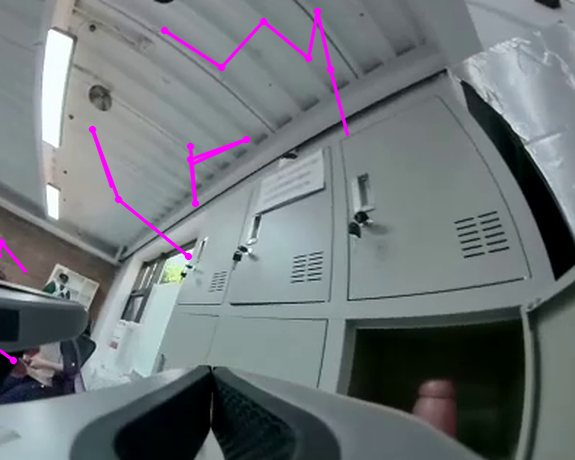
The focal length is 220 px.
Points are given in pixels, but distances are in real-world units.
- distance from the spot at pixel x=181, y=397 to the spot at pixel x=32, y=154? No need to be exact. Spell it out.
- Three hundred sixty centimetres.
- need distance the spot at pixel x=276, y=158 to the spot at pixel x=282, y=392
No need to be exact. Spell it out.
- One hundred seventy-five centimetres.
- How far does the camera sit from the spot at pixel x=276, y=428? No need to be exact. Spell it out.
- Six centimetres.
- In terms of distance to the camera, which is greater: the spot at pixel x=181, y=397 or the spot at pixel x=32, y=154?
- The spot at pixel x=32, y=154.
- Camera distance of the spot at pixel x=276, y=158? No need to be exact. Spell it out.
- One hundred seventy-one centimetres.
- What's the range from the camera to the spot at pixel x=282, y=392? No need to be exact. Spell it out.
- Seven centimetres.
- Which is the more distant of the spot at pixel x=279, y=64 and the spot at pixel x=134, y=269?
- The spot at pixel x=134, y=269.
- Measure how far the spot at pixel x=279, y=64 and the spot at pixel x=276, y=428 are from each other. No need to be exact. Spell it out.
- One hundred seventy centimetres.
